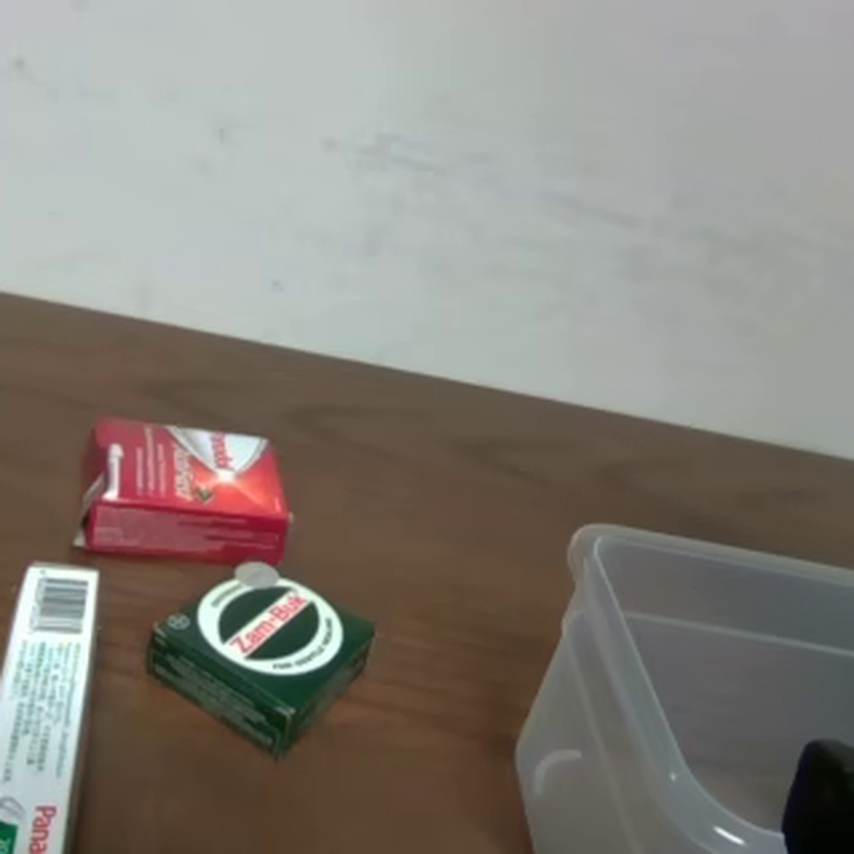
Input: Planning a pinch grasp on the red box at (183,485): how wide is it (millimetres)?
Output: 87 mm
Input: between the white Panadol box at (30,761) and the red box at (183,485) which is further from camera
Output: the red box
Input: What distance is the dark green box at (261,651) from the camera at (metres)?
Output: 0.319 m
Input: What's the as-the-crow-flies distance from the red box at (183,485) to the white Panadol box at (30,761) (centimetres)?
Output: 17.5 cm
